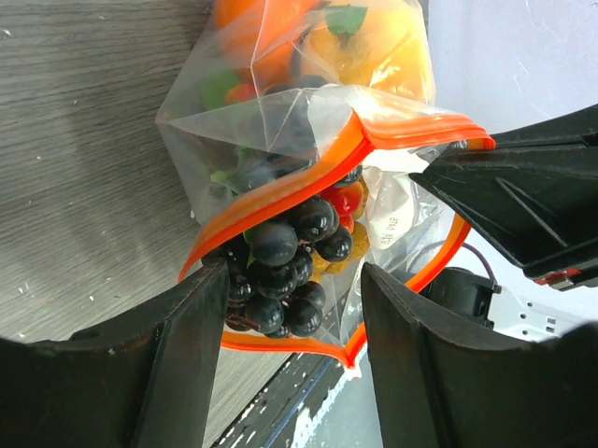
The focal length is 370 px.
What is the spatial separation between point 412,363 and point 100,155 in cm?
18.5

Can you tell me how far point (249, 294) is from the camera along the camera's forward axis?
157mm

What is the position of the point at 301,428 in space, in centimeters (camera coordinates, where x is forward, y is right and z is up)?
(41.2, 0.2, -23.1)

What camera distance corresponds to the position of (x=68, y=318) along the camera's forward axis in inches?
7.55

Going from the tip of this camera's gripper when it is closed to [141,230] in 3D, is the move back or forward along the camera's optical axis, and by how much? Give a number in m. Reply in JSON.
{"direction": "forward", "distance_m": 0.070}

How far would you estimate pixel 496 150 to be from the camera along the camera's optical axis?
155 mm

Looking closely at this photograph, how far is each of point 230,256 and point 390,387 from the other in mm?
84

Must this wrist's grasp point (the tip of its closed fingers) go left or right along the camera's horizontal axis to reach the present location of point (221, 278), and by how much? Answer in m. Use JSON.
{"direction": "left", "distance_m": 0.026}

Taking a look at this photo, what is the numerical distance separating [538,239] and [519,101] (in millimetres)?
540

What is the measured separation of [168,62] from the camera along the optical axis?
218 mm

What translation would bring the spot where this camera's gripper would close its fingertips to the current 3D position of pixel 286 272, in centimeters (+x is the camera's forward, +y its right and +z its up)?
(0.1, -0.3, -0.2)

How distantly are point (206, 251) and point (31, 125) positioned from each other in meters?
0.108

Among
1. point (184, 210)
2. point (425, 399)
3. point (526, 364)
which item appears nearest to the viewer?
point (526, 364)

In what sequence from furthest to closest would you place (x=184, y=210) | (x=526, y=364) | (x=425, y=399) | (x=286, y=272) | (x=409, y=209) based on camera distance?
(x=184, y=210)
(x=409, y=209)
(x=286, y=272)
(x=425, y=399)
(x=526, y=364)

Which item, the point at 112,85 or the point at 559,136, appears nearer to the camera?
the point at 559,136

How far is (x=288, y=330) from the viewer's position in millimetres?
173

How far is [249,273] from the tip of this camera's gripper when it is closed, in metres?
0.021

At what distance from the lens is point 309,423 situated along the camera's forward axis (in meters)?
0.428

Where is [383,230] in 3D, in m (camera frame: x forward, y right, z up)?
(0.192, 0.044, -0.002)

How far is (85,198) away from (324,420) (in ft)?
1.325

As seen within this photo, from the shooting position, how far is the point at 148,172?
21.7cm

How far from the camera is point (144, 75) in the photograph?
0.207m

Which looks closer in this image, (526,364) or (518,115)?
(526,364)

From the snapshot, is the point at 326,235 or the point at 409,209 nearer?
the point at 326,235

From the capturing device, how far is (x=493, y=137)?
0.160 m

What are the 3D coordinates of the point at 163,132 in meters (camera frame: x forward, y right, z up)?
(0.210, -0.078, 0.054)

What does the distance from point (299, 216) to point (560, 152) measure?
110mm
